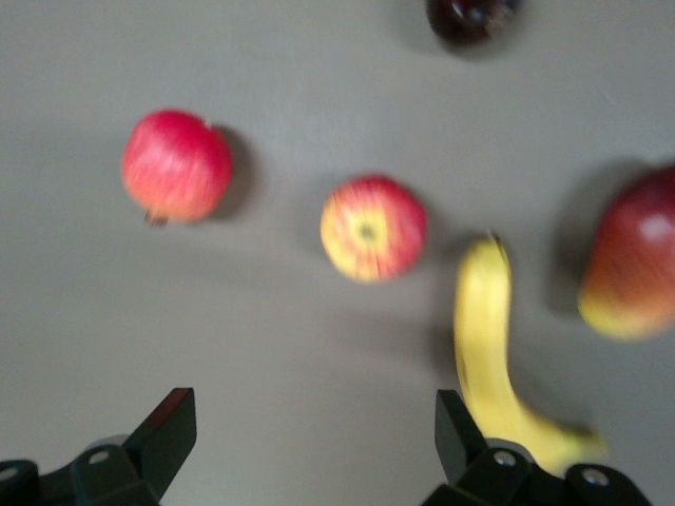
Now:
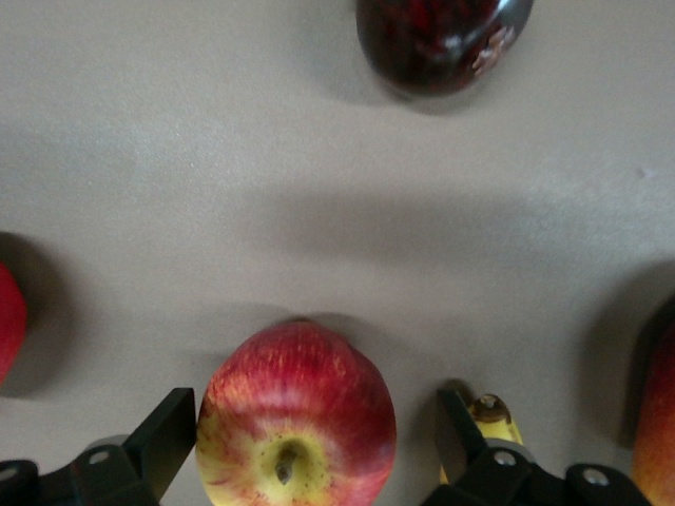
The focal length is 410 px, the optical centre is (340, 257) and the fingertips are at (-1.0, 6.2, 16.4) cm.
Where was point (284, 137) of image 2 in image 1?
[380, 74]
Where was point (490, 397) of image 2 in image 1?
[492, 233]
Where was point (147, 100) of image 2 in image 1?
[304, 51]
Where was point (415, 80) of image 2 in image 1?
[455, 37]
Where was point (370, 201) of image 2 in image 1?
[428, 113]
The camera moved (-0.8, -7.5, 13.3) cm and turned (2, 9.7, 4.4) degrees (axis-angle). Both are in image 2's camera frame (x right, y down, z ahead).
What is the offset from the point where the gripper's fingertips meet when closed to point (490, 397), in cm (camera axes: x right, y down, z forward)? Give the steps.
Same point in image 1: (492, 233)
Lens distortion: small
Without the rotation = (492, 233) rotated by (-2, -9.7, -4.4) degrees = (415, 240)
Parallax in y = 240 − 397 = -157 px
Pixels from centre = 240 − 257 = -17 px
Depth = (focal length × move down − pixels from centre × move ahead) / parallax = (410 × (-7.5) − (-17) × 13.3) / (-157) = (-3075 − (-226.1)) / (-157) = -2848.9 / (-157) = 18.1 cm
Right of the camera = (x − centre x) × depth / focal length = (490 − 340) × 18.1 / 410 = 6.6 cm
Down from the camera = (y − centre y) × depth / focal length = (397 − 257) × 18.1 / 410 = 6.2 cm
Offset = (right, down, depth) − fingertips = (6.6, 6.2, 18.1) − (-1.0, 6.2, 16.4) = (7.6, 0.0, 1.7) cm
Between the fingers? no
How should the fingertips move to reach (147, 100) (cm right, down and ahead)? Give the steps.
Same point in image 1: (304, 51)
Lens distortion: small
Without the rotation = (304, 51) rotated by (-2, -9.7, -4.4) degrees = (218, 68)
Parallax in x = 218 − 147 = 71 px
Pixels from centre = 218 − 340 = -122 px
Depth = (focal length × move right − pixels from centre × move ahead) / parallax = (410 × (-0.8) − (-122) × 13.3) / 71 = (-328 − (-1622.6)) / 71 = 1294.6 / 71 = 18.2 cm
Right of the camera = (x − centre x) × depth / focal length = (147 − 340) × 18.2 / 410 = -8.6 cm
Down from the camera = (y − centre y) × depth / focal length = (100 − 257) × 18.2 / 410 = -7.0 cm
Offset = (right, down, depth) − fingertips = (-8.6, -7.0, 18.2) − (-1.0, 6.2, 16.4) = (-7.6, -13.2, 1.8) cm
Between the fingers? no
